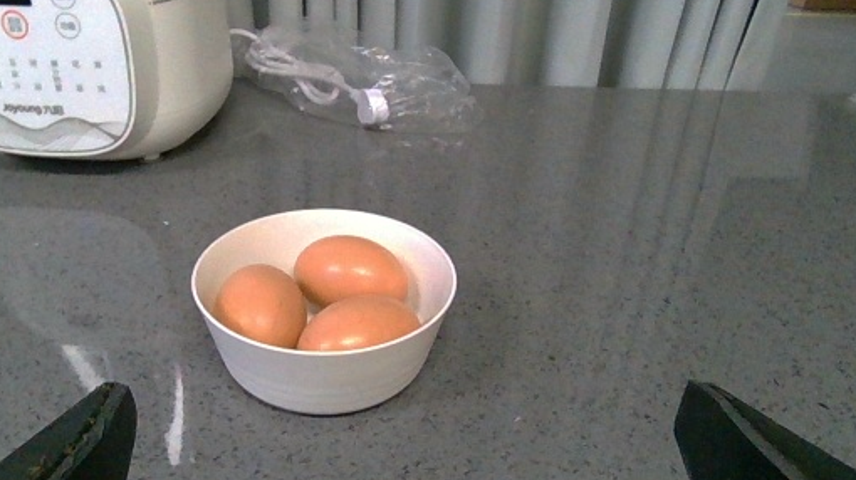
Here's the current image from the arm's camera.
Give the lateral move that would center the gripper on the bowl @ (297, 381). Answer in a sentence.
Answer:
To line the gripper up with the bowl, it needs to move 0.025 meters left.
Give the lateral move that would center the gripper on the egg @ (260, 306). Answer in a sentence.
Answer:
To line the gripper up with the egg @ (260, 306), it needs to move 0.042 meters left.
how far forward along the approach axis is the bowl relative to the finger tips
Answer in a sentence.
Answer:
Counting only the direction the gripper points, the bowl is ahead of the jaw tips by 0.131 meters.
Looking down the gripper's axis, how far ahead of the tips is the egg @ (260, 306)? Answer in a sentence.
Answer:
In the gripper's forward direction, the gap from the tips to the egg @ (260, 306) measures 0.164 meters.
